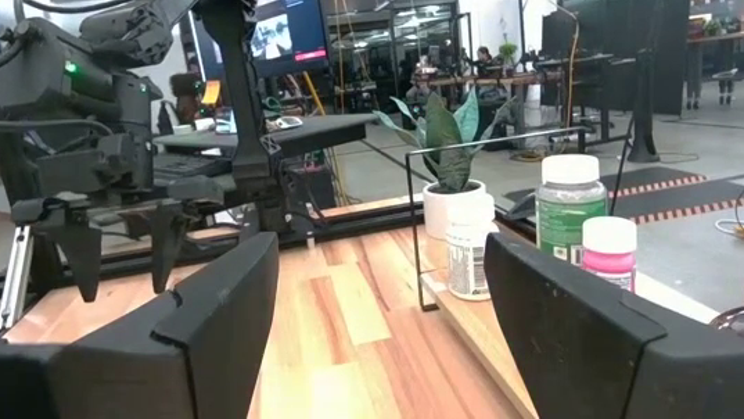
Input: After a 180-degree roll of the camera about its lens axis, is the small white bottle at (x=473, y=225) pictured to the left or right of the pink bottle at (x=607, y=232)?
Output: right
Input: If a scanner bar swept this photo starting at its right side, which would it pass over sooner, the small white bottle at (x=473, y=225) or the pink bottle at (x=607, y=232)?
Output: the pink bottle
